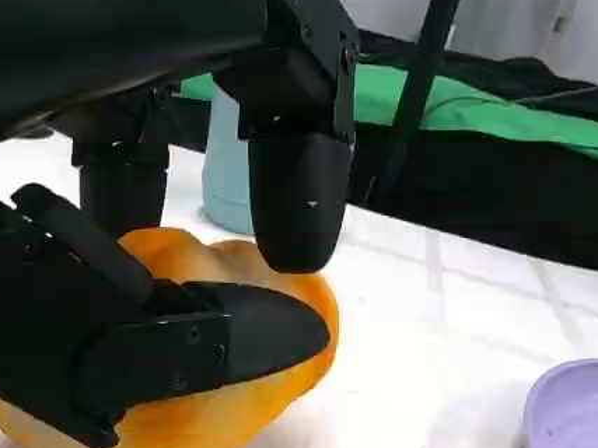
- In this picture, how far from the camera is pixel column 419, row 375? No need to be exact. Spell it out.
- Eleven inches.
- Which is more close to camera, pixel column 362, row 401 or pixel column 391, row 25?
- Pixel column 362, row 401.
- Seen from the camera, which is farther off, pixel column 401, row 105 or pixel column 569, row 23?
- Pixel column 569, row 23.
- Which is further into the scene, pixel column 371, row 360 or pixel column 219, row 142?
- Pixel column 219, row 142.
- Estimate how far pixel column 401, row 105 lies from pixel column 219, row 142 in the physical scene. No need to be exact. Spell it out.
- Nine inches.
